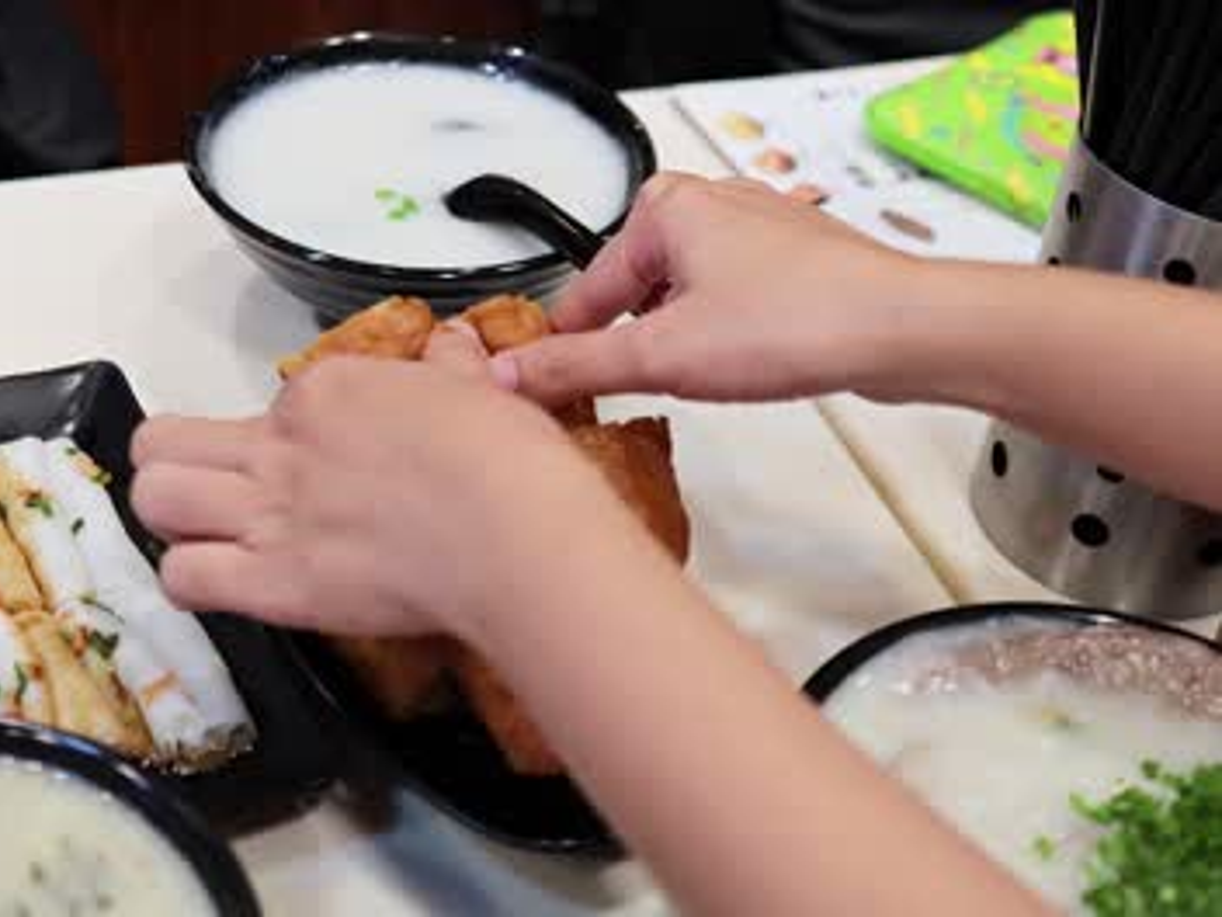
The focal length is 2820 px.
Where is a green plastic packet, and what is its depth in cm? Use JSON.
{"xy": [994, 116], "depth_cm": 129.8}
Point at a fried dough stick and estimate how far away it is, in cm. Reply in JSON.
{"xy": [373, 335], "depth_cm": 98.9}
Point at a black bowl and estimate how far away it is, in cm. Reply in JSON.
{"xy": [387, 279], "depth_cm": 105.7}
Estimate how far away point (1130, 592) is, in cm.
104.2
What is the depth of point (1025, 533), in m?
1.062
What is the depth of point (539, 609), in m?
0.802
